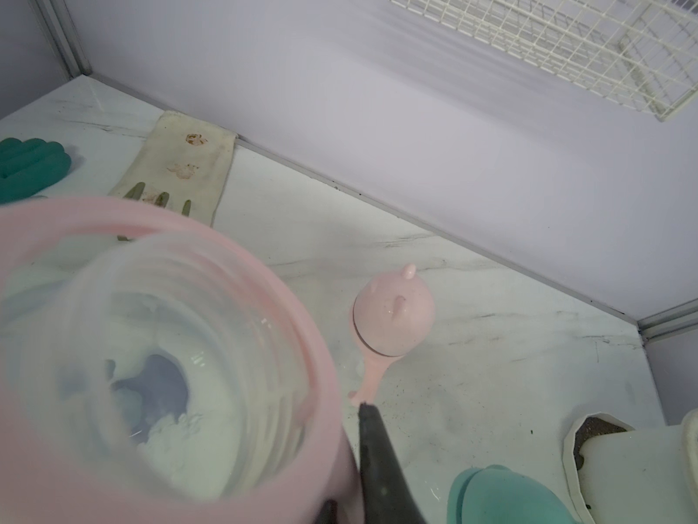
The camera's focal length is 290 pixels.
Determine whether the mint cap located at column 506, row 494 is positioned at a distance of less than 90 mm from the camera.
Nope
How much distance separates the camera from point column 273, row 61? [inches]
17.1 in
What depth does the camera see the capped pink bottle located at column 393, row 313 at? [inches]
9.2 in
